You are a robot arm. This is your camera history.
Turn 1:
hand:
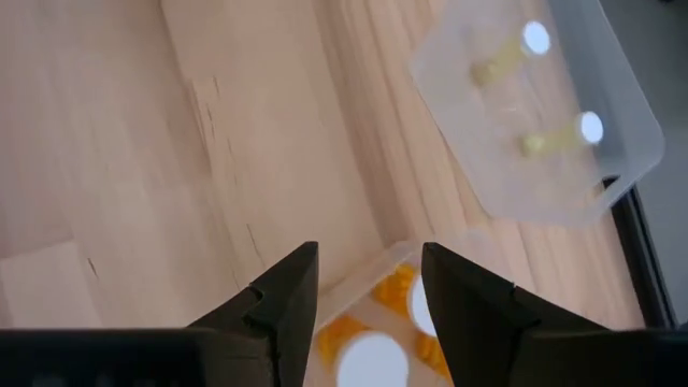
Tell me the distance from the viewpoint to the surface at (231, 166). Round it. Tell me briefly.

26 cm from the camera.

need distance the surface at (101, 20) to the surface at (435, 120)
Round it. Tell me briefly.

It's about 27 cm.

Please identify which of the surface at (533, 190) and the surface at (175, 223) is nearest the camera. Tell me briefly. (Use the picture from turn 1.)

The surface at (175, 223), by the look of it.

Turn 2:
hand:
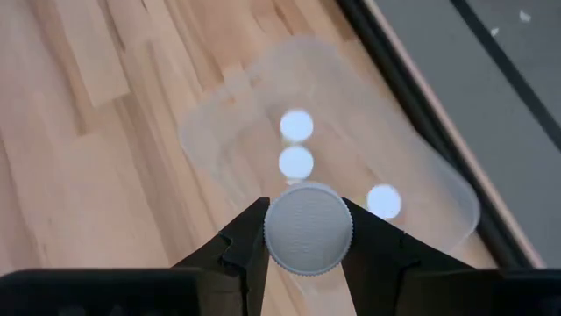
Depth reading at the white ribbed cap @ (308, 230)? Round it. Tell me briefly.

About 8 cm from the camera.

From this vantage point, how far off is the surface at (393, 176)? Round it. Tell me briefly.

29 cm from the camera.

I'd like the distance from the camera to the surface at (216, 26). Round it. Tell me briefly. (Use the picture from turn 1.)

I'd estimate 26 cm.

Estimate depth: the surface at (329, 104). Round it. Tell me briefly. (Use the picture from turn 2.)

Approximately 30 cm.

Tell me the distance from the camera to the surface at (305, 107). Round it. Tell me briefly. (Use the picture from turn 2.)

The surface at (305, 107) sits about 30 cm away.

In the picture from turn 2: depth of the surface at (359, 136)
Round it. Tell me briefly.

Roughly 29 cm.

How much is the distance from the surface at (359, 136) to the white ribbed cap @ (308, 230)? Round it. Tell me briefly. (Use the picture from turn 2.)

I'd say 23 cm.

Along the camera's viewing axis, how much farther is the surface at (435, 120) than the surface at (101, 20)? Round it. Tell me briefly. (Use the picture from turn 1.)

The gap is 8 cm.

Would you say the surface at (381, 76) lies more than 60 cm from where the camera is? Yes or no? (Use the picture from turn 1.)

No

